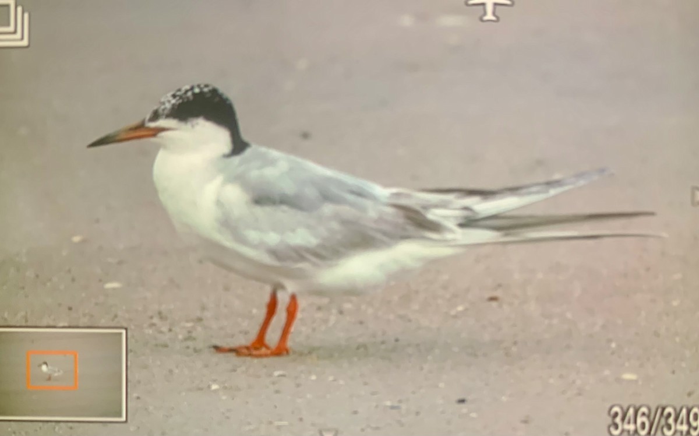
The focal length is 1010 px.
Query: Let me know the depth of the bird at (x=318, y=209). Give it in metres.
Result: It's about 0.623 metres away.
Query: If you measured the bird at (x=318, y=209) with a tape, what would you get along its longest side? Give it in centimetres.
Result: 35.5 centimetres, roughly.
